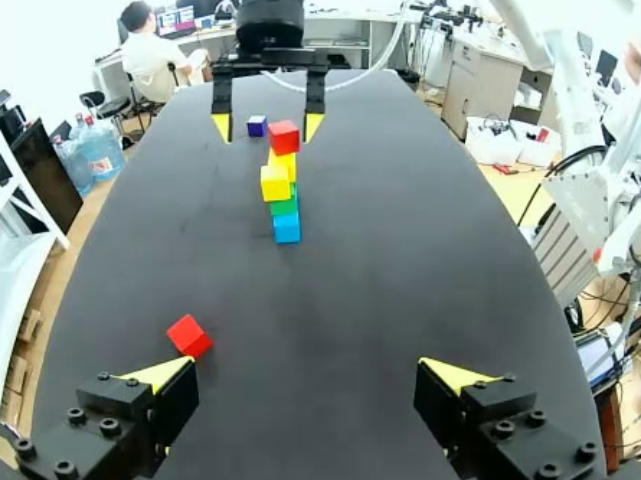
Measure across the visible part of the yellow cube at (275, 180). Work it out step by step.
Physical size: about 4.2 cm
Opposite edges: (275, 165), (275, 201)
Size in the image = 201 - 165 = 36 px
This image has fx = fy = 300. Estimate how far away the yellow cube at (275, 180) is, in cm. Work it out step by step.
Depth = focal length * physical size / size in the image = 300 * 4.2 / 36 = 35.0 cm
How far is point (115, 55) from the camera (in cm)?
191.7
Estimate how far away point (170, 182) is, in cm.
48.0
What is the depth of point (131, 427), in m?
0.060
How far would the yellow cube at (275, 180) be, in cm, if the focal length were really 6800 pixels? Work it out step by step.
Depth = focal length * physical size / size in the image = 6800 * 4.2 / 36 = 793.3 cm
